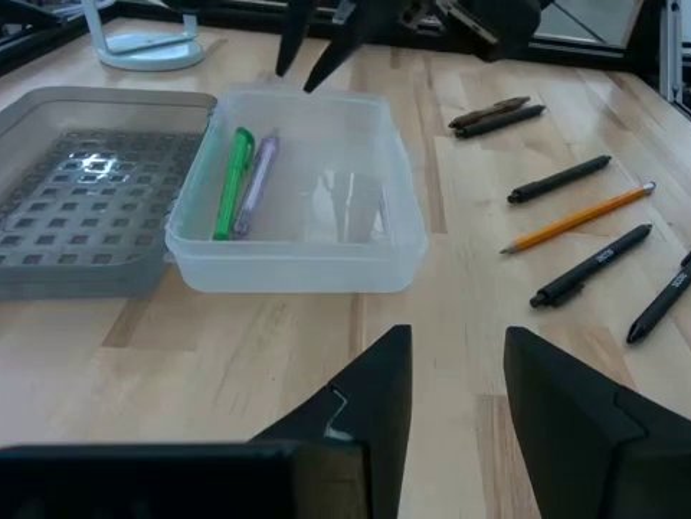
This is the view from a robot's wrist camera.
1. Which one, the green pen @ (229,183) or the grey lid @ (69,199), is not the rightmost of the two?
the grey lid
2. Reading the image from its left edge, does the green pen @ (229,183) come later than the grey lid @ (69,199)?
yes
